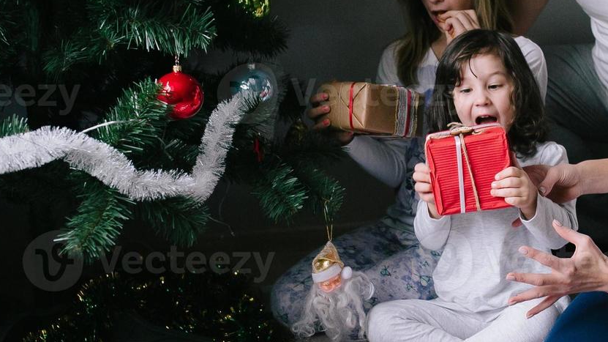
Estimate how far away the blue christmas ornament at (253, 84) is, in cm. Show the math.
Endpoints: (228, 84), (277, 84)
Physical size ~ 9.2 cm
Size in pixels = 277 - 228 = 49 px
Focal length ~ 930 px
Depth = focal length * physical size / size in pixels = 930 * 9.2 / 49 = 174.6 cm
